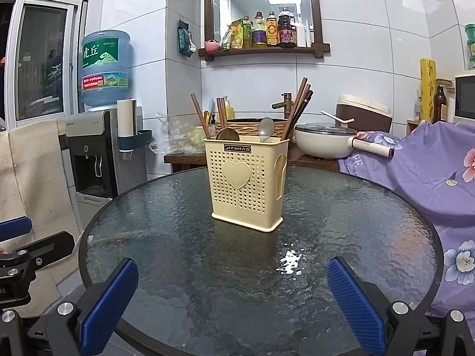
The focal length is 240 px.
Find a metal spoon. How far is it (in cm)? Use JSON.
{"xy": [266, 125], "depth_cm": 41.7}
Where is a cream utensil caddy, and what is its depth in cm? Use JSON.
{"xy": [247, 170], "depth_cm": 39.0}
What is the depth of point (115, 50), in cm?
88.4
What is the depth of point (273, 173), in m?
0.374
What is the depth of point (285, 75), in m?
1.233
